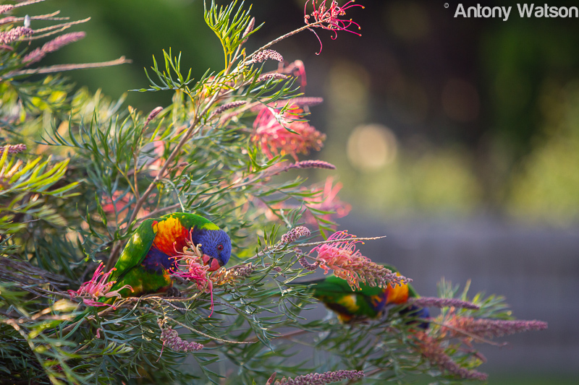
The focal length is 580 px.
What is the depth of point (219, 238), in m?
0.652
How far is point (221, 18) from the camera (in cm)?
57.9
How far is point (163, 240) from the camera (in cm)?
71.7
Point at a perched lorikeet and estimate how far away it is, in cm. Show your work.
Pixel: (364, 298)
Opposite edges: (299, 284), (428, 310)
Size in the image = √((428 - 299)² + (310 - 284)²) = 132 px
Real size ≈ 19.0 cm
Depth = focal length · real size / size in the image = 580 · 19.0 / 132 = 83.5 cm
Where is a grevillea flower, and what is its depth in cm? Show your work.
Pixel: (491, 326)
Opposite edges: (444, 324), (546, 326)
Size in the image = √((546 - 444)² + (326 - 324)²) = 102 px
Real size ≈ 12.2 cm
Depth = focal length · real size / size in the image = 580 · 12.2 / 102 = 69.4 cm
